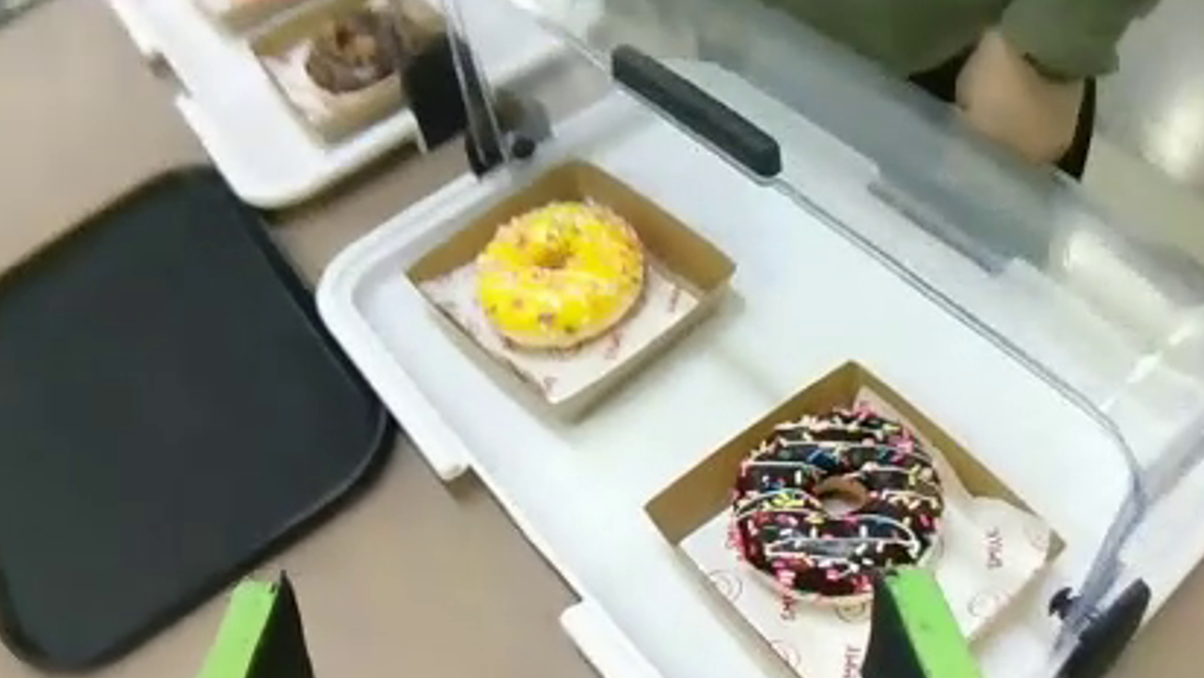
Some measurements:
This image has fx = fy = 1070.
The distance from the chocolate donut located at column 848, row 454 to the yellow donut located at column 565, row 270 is 21 cm.
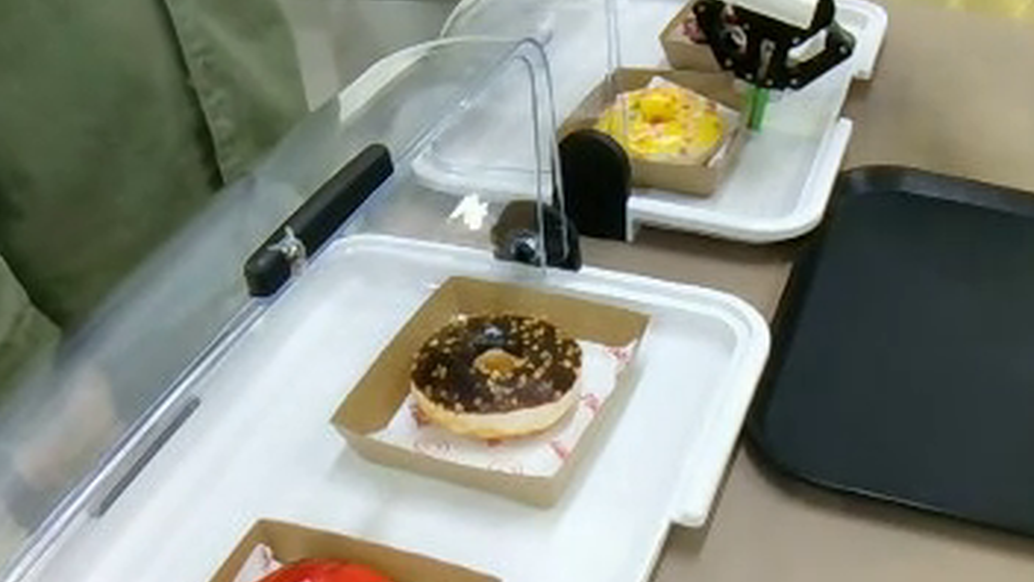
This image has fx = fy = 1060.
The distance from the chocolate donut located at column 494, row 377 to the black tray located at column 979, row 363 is 29 cm.
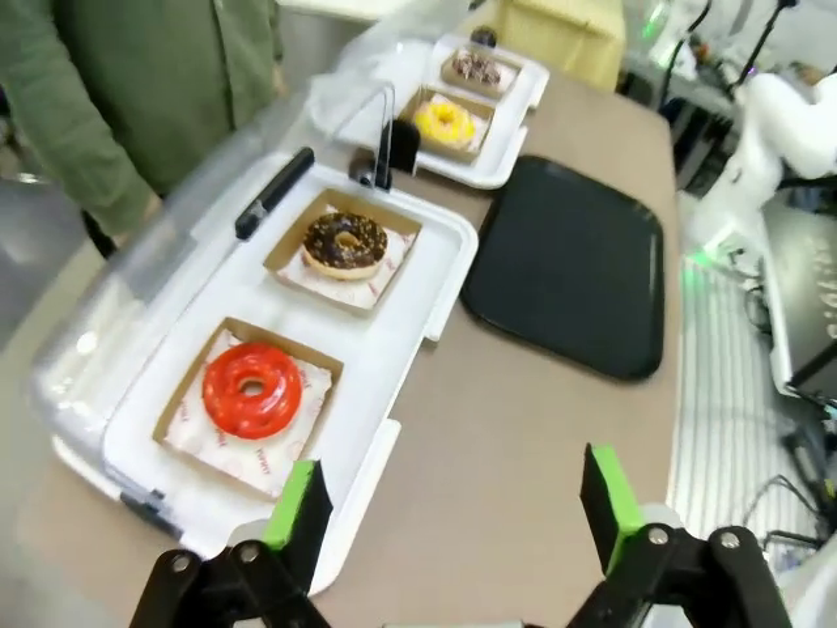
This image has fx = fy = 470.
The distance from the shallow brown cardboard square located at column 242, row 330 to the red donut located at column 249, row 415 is 10 cm.
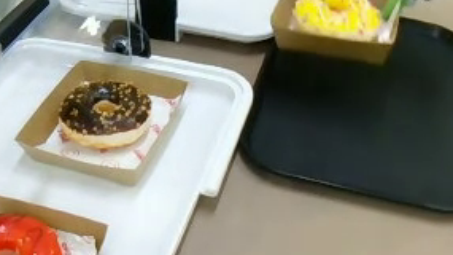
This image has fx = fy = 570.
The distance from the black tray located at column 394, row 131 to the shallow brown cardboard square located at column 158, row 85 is 26 cm.
